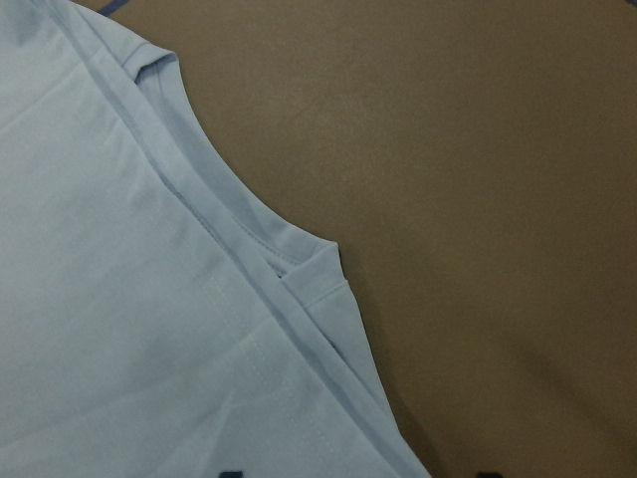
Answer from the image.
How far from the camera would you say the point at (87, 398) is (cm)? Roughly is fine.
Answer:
The point at (87, 398) is at a depth of 21 cm.
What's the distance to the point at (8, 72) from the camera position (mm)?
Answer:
From the viewpoint of this photo, the point at (8, 72) is 304 mm away.
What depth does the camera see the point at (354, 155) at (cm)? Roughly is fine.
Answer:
The distance from the camera to the point at (354, 155) is 23 cm.
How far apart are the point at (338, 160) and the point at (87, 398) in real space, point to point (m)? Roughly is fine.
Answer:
The 3D distance between the point at (338, 160) and the point at (87, 398) comes to 0.16 m.
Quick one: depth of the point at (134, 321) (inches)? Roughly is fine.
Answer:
From the lens, the point at (134, 321) is about 9 in away.
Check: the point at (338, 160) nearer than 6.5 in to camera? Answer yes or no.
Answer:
no
